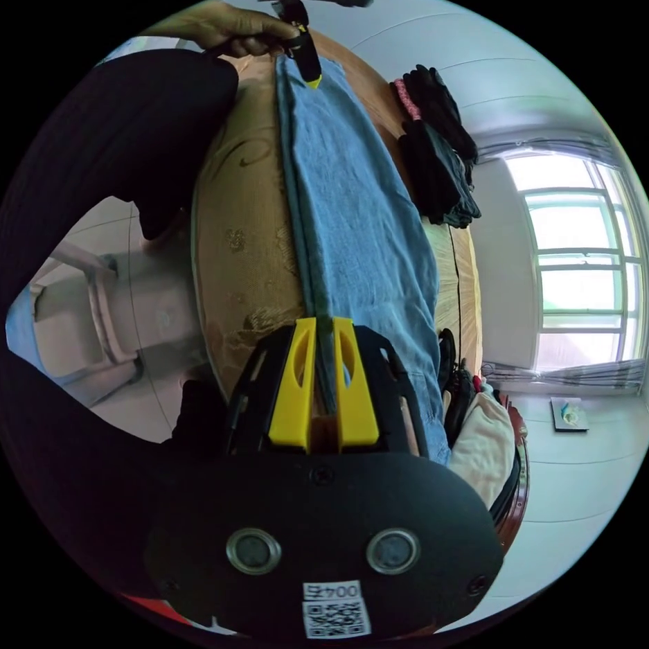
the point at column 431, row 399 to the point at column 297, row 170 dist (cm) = 60.6
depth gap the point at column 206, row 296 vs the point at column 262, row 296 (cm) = 4.8
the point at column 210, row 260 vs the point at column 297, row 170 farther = point at column 210, row 260
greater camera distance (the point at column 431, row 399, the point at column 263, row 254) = point at column 431, row 399
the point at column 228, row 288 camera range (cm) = 23.5
